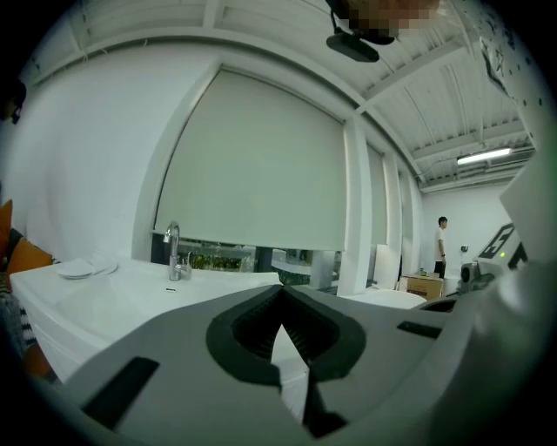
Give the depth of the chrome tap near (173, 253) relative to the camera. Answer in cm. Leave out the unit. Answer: 45.7
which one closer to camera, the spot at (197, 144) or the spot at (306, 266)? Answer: spot at (197, 144)
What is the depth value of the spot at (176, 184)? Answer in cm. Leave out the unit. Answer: 66.2
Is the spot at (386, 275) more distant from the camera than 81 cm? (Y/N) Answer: Y.
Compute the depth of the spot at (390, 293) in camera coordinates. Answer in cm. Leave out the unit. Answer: 101.5
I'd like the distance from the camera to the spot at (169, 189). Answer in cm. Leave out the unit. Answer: 64.3
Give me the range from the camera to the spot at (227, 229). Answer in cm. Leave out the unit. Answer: 78.4
